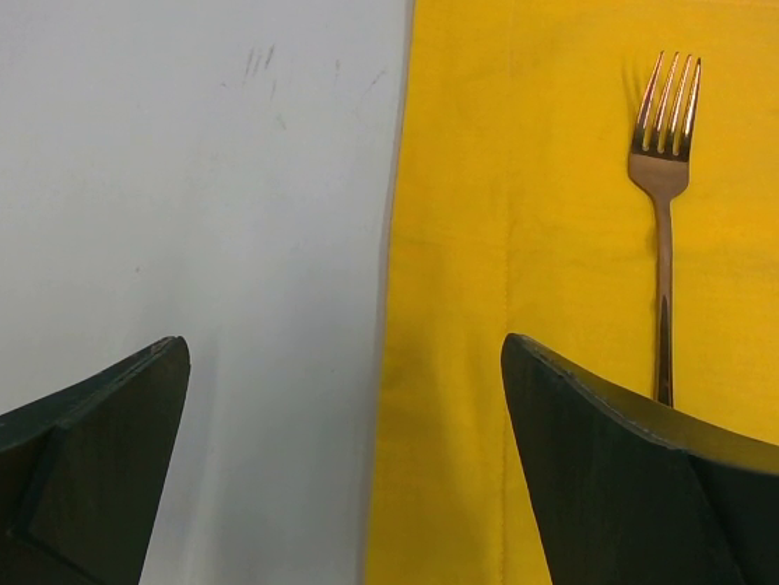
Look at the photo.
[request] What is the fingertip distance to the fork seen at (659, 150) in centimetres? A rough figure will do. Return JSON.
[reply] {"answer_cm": 17}
